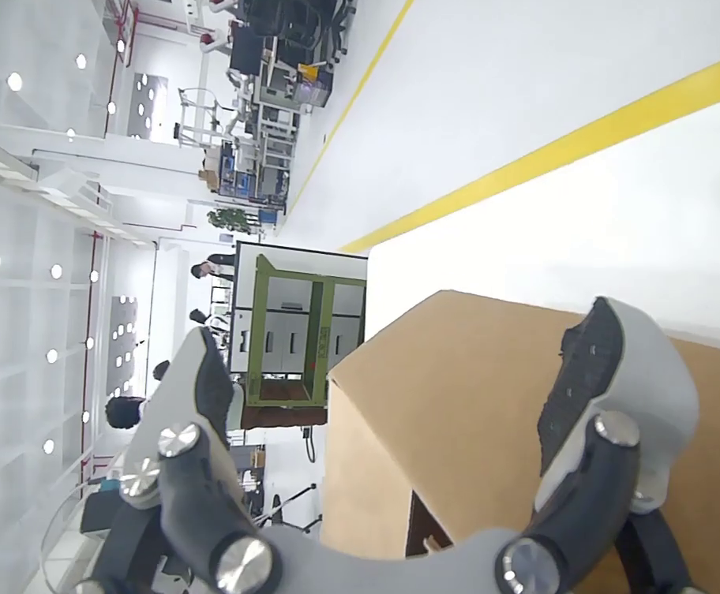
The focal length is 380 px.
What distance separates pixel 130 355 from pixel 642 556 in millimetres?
7781

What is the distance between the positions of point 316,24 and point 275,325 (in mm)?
3389

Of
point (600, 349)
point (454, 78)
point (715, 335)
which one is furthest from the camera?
point (454, 78)

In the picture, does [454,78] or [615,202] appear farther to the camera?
[454,78]

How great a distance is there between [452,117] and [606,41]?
840 mm

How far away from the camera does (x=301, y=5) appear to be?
371.2 centimetres

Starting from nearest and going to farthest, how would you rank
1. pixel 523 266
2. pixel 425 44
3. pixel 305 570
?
pixel 305 570
pixel 523 266
pixel 425 44

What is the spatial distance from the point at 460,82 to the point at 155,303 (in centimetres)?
643.1

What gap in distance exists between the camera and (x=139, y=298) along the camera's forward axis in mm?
6783

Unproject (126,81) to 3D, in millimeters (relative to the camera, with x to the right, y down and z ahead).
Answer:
(-3961, -3634, 6607)

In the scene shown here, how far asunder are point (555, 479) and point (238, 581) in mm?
61

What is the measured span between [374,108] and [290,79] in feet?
6.67

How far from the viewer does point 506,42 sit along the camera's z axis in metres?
1.44

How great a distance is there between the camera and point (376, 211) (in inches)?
101.23

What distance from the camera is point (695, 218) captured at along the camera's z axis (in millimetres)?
184

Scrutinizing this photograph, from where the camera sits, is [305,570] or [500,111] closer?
[305,570]

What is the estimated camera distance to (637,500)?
0.216 ft

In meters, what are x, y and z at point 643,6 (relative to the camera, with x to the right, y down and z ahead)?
(0.744, -0.782, 0.882)

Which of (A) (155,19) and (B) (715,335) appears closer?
(B) (715,335)

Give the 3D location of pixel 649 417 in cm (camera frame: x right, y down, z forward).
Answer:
(5.8, 2.4, 6.7)

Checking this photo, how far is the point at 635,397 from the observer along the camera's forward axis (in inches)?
2.69

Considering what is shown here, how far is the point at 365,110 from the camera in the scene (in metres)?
3.03

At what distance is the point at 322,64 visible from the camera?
409.9 cm
